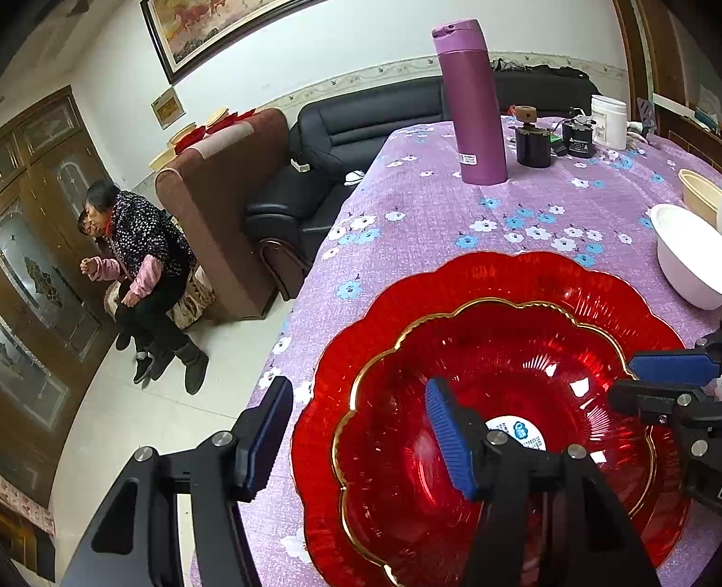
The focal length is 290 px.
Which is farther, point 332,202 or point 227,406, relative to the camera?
point 332,202

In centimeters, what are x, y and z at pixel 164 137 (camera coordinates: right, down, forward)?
(-162.7, -132.2, 169.0)

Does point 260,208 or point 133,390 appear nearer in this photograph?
point 260,208

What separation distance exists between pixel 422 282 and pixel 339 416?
0.086 meters

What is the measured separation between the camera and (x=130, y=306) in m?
1.079

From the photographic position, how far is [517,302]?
14.6 centimetres

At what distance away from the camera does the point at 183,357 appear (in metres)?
1.242

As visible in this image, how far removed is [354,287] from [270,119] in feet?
5.345

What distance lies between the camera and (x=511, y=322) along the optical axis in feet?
0.481

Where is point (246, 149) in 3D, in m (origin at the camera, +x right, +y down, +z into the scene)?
(-0.562, -0.717, 1.200)

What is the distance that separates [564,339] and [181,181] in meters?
1.199

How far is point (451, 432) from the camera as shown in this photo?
0.080 metres

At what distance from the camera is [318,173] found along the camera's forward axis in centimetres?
139.3

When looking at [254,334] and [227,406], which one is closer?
[227,406]

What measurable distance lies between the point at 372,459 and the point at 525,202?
11.69 inches

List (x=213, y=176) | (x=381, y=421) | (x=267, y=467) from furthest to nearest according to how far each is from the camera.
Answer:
1. (x=213, y=176)
2. (x=381, y=421)
3. (x=267, y=467)

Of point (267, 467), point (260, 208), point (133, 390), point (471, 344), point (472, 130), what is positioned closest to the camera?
point (267, 467)

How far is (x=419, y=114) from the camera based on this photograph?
4.046ft

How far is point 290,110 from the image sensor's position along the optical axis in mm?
1529

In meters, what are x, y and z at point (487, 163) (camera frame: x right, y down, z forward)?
(0.153, -0.160, 0.298)

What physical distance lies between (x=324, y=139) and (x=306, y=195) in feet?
1.374

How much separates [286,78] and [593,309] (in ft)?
6.386

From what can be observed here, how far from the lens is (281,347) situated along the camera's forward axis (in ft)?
0.698
